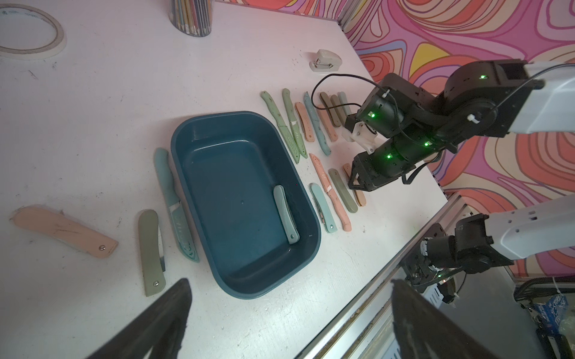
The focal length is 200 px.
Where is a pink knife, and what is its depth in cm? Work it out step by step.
Position in the image: (324, 180)
Endpoints: (312, 154), (350, 231)
Span in the image = √((350 − 312)² + (231 − 154)²) = 86 px
Actual span ≈ 16.7 cm
Depth = focal length × actual span / span in the image = 200 × 16.7 / 86 = 38.8 cm
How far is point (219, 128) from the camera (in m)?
0.33
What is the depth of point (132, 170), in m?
0.28
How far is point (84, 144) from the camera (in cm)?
27.3
